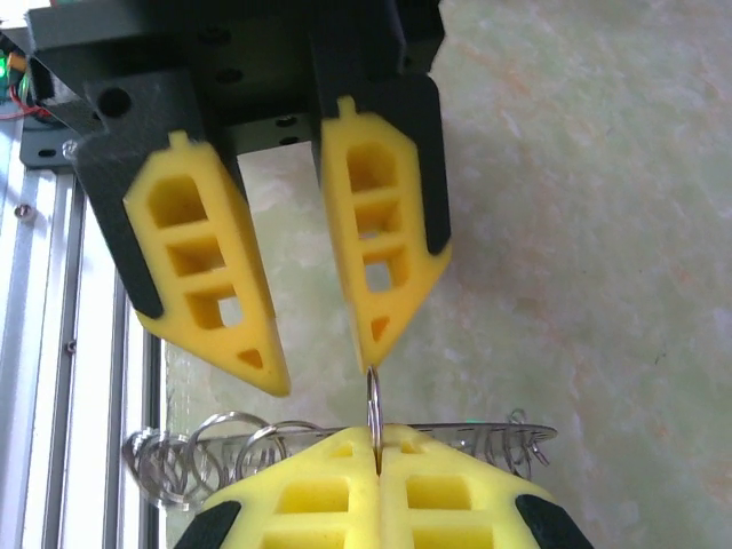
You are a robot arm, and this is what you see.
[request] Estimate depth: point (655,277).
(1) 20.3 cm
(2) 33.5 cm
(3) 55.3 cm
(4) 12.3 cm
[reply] 2
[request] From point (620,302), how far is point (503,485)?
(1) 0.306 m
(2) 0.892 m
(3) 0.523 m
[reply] 1
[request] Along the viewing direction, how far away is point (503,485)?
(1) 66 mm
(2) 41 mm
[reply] 1
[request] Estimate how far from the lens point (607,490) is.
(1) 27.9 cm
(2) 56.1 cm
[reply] 1
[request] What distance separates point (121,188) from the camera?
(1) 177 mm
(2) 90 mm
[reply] 2
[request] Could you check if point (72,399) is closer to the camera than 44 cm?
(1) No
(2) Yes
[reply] 2
